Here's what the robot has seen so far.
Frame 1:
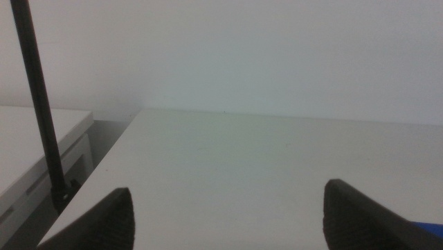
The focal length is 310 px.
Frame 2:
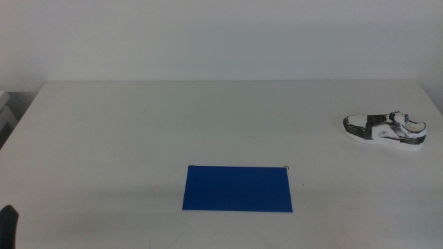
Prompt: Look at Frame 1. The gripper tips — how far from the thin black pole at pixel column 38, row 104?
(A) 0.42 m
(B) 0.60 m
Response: A

